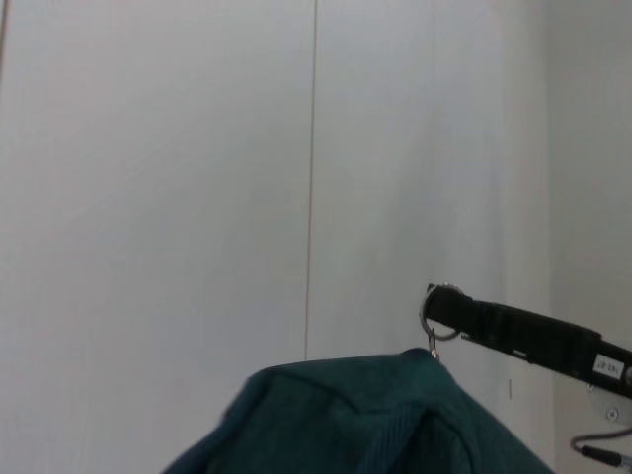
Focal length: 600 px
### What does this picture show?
It shows a dark green-blue cloth hanging by a metal ring from a black bar, in front of a white panelled surface.

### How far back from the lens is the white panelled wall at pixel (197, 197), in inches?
roughly 23in

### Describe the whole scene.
A piece of dark teal fabric hangs from a metal ring at the end of a black bar that reaches in from the right. Behind it are plain white panels with thin vertical seams. A black cable and a small labelled metal plate can be seen near the bar at the right edge.

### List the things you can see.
Dark teal cloth, metal ring, black bar with a label, black cable, white panels

